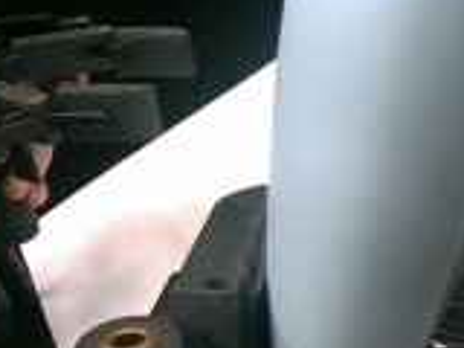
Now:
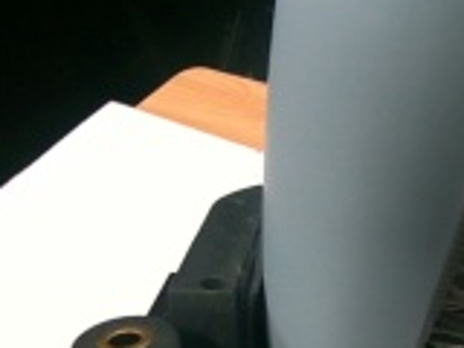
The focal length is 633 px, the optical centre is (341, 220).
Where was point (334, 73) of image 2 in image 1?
moved
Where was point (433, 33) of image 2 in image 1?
moved
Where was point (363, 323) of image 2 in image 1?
moved
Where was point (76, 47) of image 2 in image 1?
out of view
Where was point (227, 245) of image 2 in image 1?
on the gripper
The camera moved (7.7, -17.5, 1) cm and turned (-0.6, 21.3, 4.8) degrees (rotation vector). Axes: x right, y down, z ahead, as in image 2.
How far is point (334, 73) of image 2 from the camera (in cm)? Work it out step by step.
In image 1: it moved, so can't triangulate
Depth ≈ 5.4 cm
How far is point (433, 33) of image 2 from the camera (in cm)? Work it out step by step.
In image 1: it moved, so can't triangulate
Depth ≈ 5.0 cm
